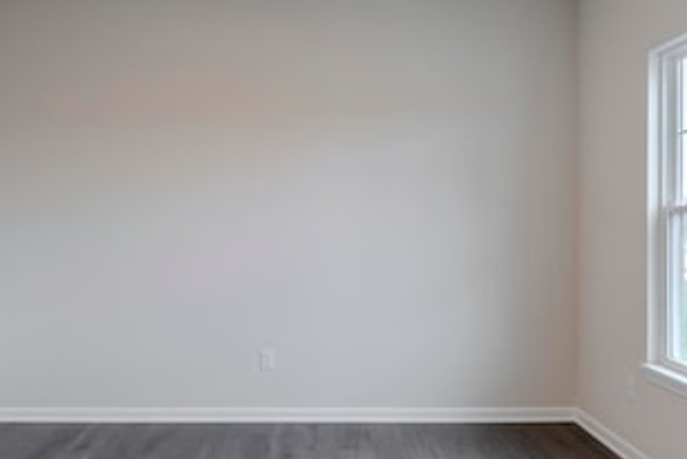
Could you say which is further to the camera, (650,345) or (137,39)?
(137,39)

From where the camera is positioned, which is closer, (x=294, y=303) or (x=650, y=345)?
(x=650, y=345)

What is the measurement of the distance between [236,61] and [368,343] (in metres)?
1.91

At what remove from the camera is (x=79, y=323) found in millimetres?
3505

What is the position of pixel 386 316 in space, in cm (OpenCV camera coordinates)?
(25, 53, 357)

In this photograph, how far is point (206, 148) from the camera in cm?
348

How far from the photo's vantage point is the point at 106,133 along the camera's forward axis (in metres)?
3.46

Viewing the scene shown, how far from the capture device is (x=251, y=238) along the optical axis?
3.52 m

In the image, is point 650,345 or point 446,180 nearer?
point 650,345

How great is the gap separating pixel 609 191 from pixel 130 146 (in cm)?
279

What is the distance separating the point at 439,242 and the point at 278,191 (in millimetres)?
1036

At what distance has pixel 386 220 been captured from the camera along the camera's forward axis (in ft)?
11.7

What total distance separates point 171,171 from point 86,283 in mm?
866

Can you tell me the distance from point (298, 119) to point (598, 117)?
1734 mm

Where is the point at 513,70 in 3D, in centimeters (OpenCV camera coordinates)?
(103, -98, 354)

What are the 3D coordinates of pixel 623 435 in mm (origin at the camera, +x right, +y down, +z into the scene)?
(1442, 1059, 3106)

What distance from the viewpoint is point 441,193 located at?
3.56 m

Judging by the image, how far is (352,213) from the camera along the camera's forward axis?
354 centimetres

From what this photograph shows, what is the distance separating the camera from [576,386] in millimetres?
3606

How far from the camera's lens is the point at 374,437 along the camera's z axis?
10.9ft

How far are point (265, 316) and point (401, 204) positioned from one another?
1082 mm
